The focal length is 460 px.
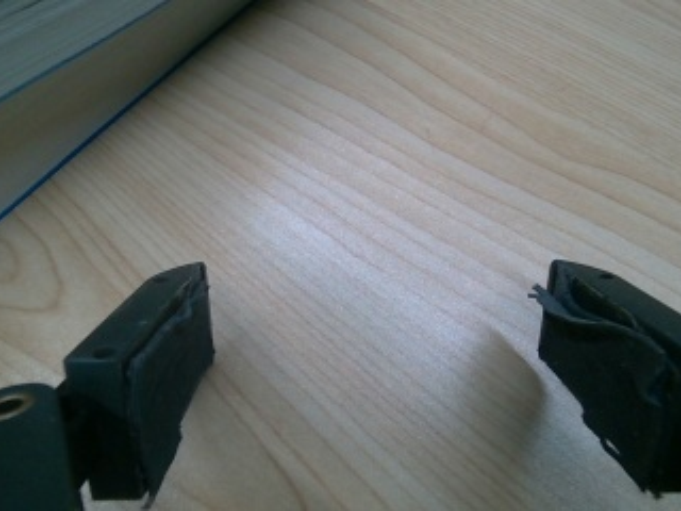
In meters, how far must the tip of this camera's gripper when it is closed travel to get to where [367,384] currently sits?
0.02

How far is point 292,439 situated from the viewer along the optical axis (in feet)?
0.31

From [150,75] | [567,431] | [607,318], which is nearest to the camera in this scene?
[607,318]

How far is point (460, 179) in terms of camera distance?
132 mm

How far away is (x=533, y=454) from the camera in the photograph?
97mm

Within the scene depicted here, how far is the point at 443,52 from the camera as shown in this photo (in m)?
0.16

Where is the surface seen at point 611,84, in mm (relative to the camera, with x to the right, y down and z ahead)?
(92, -58, 157)

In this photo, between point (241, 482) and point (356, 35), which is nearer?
point (241, 482)

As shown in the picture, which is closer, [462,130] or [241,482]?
[241,482]

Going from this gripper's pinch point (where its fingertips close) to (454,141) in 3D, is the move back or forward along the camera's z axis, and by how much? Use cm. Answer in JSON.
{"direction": "forward", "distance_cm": 2.7}

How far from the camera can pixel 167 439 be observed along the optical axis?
0.07 metres

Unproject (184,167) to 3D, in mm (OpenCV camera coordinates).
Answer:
(-43, -24, 127)

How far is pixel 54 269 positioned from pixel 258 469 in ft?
0.22

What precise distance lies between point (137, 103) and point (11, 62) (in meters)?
0.05

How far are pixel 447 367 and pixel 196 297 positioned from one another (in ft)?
0.19

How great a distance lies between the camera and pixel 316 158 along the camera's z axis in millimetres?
132

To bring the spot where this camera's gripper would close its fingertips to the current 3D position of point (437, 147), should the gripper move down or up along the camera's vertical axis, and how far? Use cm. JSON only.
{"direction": "up", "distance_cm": 4.1}

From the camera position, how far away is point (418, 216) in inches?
4.92

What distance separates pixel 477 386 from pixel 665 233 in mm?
73

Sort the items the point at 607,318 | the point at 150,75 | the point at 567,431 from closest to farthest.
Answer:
1. the point at 607,318
2. the point at 567,431
3. the point at 150,75

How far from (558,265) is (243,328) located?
6.8 cm

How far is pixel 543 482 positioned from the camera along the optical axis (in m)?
0.10

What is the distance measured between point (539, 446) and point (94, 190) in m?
0.12

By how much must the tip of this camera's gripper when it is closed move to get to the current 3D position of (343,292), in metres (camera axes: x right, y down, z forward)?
(-0.007, 0.000, 0.000)

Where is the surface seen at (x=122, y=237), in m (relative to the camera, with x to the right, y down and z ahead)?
(-0.055, -0.005, 0.116)

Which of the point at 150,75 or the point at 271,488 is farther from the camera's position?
the point at 150,75

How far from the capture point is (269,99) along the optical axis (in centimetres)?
14.2
